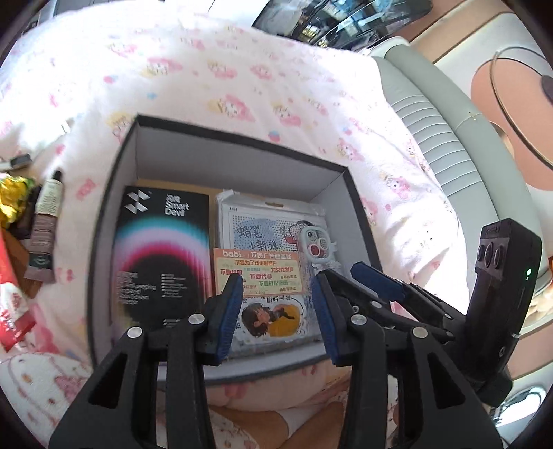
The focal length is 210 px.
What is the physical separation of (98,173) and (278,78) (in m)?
0.607

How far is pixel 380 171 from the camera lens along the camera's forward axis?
554mm

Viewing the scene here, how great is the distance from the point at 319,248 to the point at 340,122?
19.97 inches

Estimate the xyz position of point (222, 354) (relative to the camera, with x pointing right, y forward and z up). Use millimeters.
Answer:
(-19, 66, -47)

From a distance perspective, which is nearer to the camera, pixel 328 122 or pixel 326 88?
pixel 328 122

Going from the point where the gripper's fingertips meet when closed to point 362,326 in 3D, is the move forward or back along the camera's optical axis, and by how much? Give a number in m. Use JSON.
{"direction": "back", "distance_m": 0.061}

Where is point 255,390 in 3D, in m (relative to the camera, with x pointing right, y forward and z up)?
(-0.024, 0.207, -0.207)

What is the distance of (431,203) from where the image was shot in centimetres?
49.5

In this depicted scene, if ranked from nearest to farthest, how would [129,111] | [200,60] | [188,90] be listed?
[129,111]
[188,90]
[200,60]

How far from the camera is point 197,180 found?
282 millimetres

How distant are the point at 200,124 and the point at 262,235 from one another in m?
0.231

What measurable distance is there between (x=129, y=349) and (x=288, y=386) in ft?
0.850

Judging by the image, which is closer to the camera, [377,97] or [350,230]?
[350,230]

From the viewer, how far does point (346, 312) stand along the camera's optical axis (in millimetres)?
83

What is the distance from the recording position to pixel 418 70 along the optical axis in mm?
761

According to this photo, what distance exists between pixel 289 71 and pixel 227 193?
26.49 inches

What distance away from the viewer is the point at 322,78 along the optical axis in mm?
760

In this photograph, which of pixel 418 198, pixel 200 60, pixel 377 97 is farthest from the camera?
pixel 377 97

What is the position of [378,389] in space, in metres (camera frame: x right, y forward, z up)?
(0.029, 0.041, -0.046)

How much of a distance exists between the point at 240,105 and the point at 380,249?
1.472ft

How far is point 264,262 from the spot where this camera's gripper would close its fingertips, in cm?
12.6

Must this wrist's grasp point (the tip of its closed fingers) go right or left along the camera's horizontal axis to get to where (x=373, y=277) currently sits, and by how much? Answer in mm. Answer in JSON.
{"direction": "right", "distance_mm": 88}

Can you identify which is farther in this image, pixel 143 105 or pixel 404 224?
pixel 404 224

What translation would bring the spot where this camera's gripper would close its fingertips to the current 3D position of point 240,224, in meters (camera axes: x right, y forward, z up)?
(-0.043, 0.132, 0.036)

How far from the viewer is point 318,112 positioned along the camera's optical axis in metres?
0.599

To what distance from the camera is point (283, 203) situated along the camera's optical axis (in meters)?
0.320

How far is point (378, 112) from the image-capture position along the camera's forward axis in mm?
776
